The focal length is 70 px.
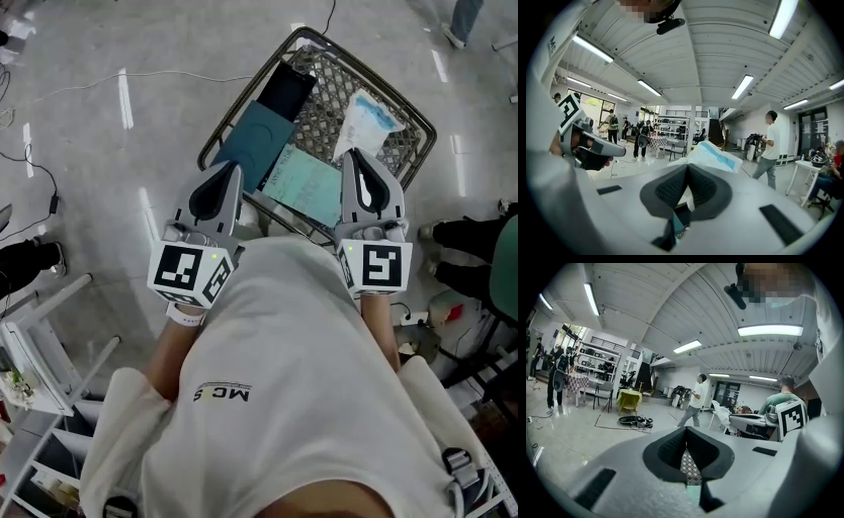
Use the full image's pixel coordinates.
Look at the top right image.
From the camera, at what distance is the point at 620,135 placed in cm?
417.8

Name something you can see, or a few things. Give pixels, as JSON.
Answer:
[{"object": "packet", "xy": [712, 154]}]

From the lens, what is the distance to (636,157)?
7.452 ft

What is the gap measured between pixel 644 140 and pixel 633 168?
104.5 centimetres

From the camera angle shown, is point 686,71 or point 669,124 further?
point 669,124

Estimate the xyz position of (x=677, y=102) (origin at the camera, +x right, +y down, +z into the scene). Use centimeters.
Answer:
(-56.1, -138.6, 416.4)

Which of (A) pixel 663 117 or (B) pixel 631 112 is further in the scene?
(B) pixel 631 112

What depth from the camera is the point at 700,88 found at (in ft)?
8.218

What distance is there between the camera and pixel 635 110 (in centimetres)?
516.9

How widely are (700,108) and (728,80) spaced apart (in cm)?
317.9

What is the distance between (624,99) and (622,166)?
374.2 cm

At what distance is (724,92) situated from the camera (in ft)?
9.095

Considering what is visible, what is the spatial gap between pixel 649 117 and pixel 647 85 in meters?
3.190

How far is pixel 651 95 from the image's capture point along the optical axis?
11.857 ft

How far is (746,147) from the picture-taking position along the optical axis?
298.7cm

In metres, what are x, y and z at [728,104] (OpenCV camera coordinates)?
(2.123, -1.140, 3.493)

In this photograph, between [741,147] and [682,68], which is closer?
[682,68]

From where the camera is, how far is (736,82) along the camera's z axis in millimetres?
1989
